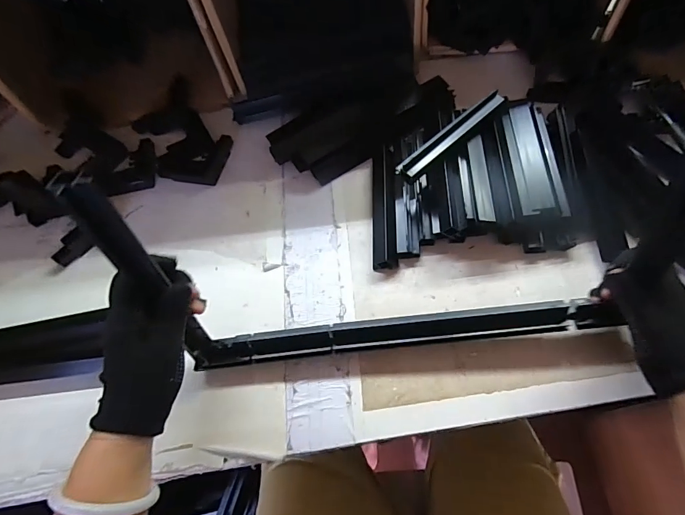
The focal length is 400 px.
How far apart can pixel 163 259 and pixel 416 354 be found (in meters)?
0.261

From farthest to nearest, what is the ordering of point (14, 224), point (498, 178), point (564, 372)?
1. point (14, 224)
2. point (498, 178)
3. point (564, 372)

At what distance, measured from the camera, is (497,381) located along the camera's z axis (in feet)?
1.328

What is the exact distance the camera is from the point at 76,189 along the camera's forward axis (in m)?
0.274

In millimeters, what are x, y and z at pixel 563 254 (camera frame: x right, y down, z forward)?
(273, -5, 458)

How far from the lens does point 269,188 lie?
54.5 cm

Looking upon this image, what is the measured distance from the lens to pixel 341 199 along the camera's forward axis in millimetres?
526

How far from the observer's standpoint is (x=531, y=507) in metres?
0.490

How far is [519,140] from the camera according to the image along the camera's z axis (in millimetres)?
473

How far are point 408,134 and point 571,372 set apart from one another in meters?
0.352

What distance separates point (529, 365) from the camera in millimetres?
414

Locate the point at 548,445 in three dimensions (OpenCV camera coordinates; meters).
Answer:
(0.560, 0.503, 1.047)

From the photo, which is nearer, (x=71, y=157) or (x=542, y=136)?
(x=542, y=136)

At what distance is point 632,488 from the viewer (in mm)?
867

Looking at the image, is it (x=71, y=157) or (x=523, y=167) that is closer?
(x=523, y=167)

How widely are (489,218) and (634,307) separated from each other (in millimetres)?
164

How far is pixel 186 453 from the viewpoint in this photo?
1.373 ft

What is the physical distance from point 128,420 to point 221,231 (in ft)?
0.786

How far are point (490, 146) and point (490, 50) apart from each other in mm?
242

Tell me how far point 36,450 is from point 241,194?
332 millimetres

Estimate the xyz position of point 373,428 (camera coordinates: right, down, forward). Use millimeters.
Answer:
(34, 168, 406)

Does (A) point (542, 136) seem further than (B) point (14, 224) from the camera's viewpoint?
No

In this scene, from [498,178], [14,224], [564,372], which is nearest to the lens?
[564,372]
